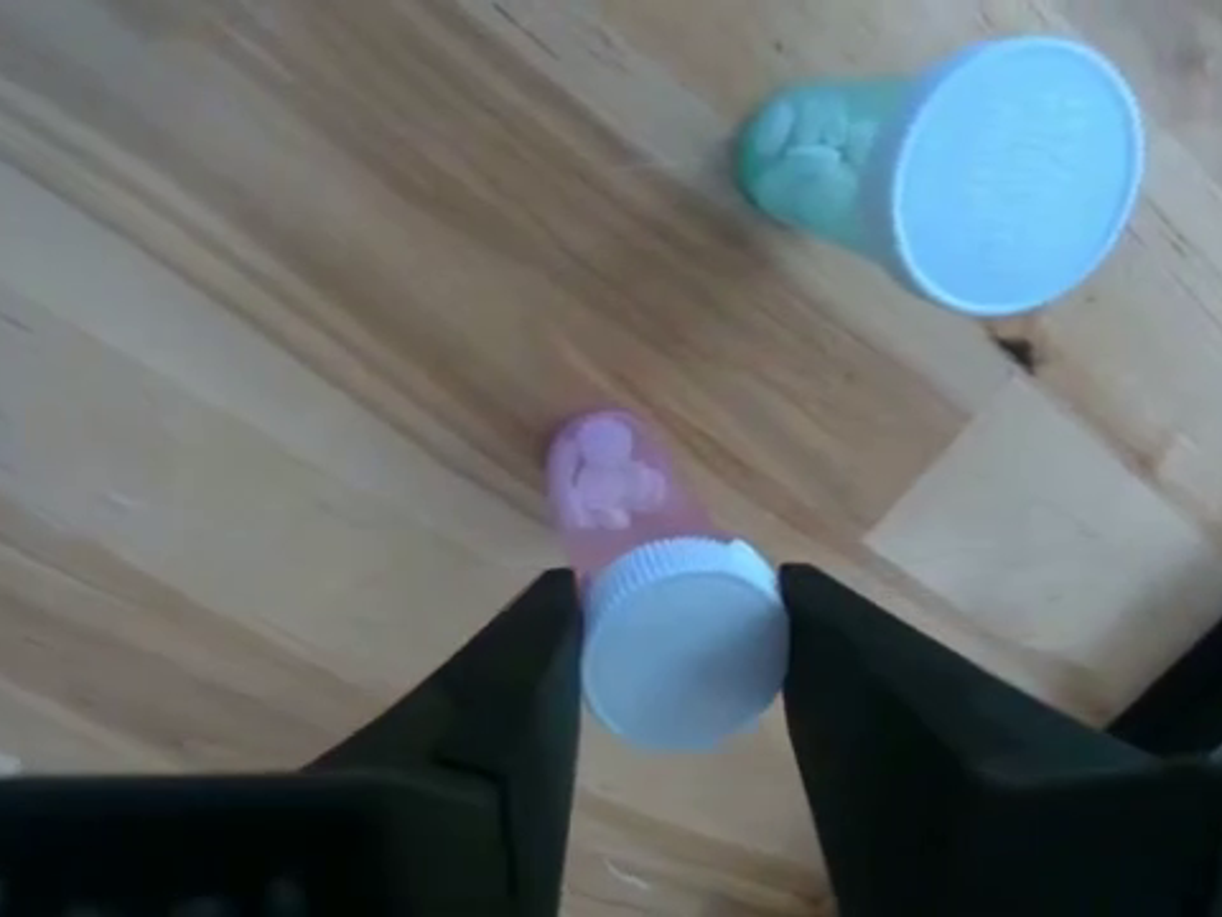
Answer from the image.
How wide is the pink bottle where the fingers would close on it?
22 millimetres

